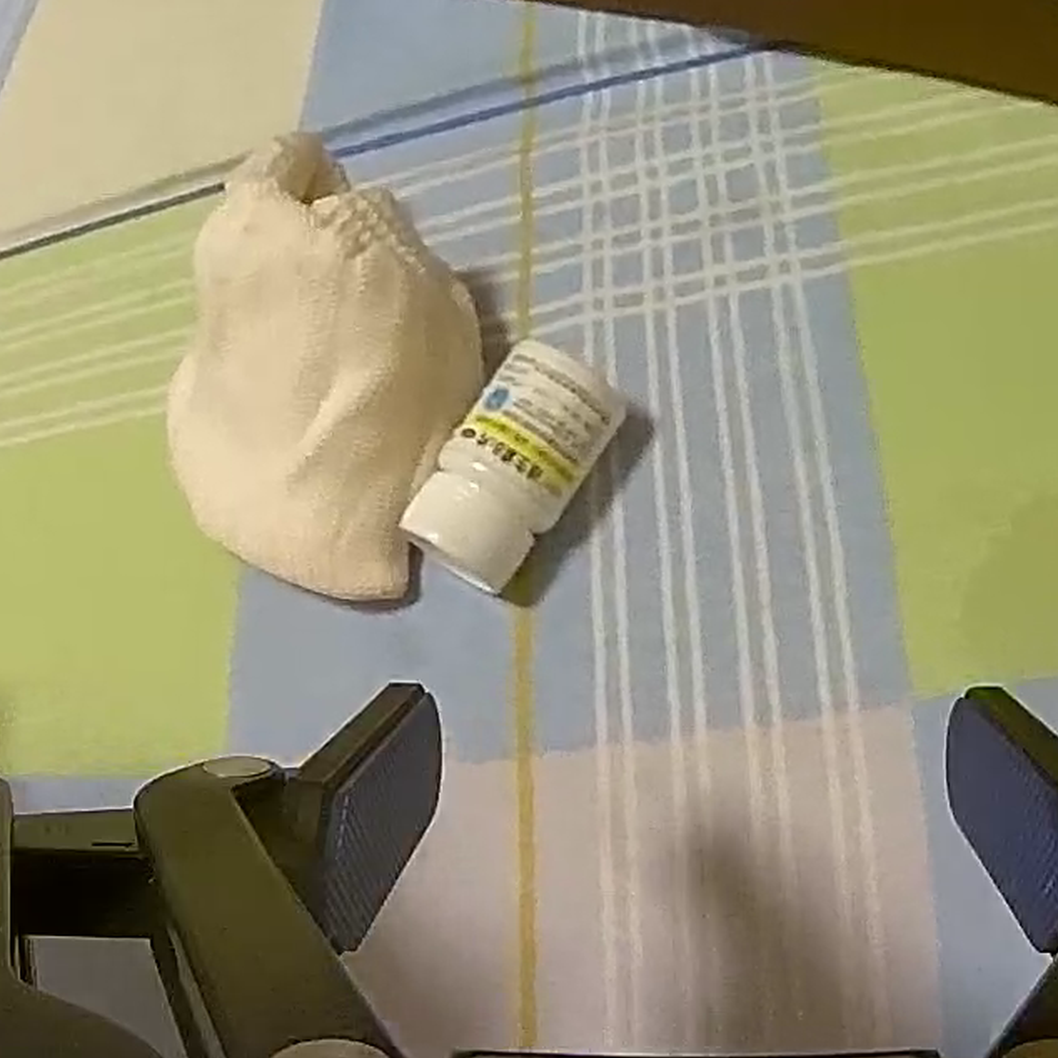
Prompt: Which side of the image should the cloth near (311, 384) move toward to become horizontally centred?
(a) right
(b) left
Response: (a) right

Prompt: In the frame, is the cloth near (311, 384) to the right or to the left of the bottle?
(a) right
(b) left
Response: (b) left

Prompt: Is the 6 centimeters finger gap too small to fit the bottle?
(a) No
(b) Yes
Response: (a) No

